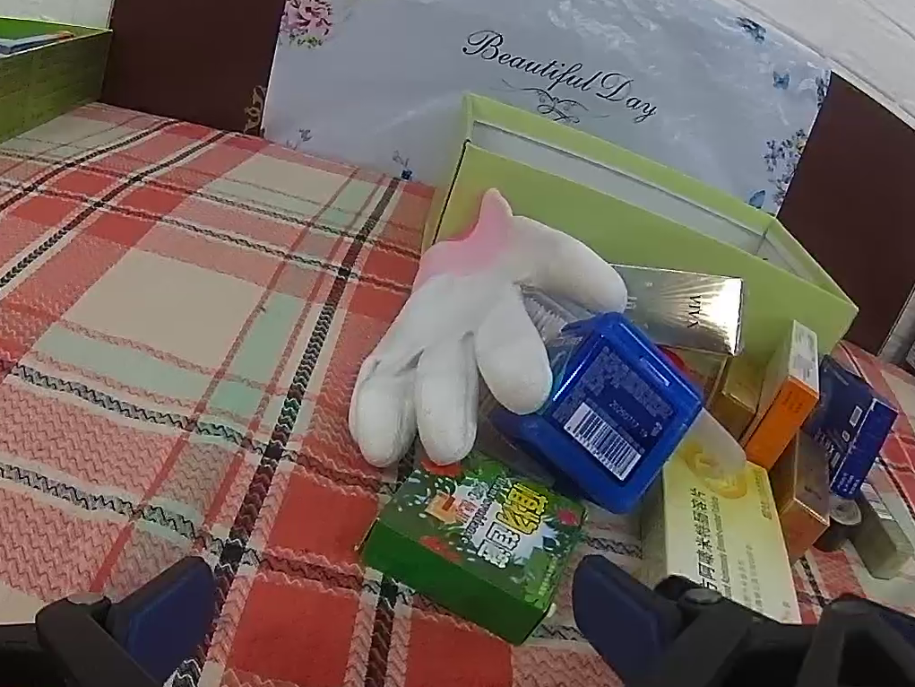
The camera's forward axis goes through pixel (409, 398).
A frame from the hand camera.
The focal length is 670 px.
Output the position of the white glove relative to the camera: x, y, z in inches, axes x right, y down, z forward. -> 0.5, -0.2, 9.9
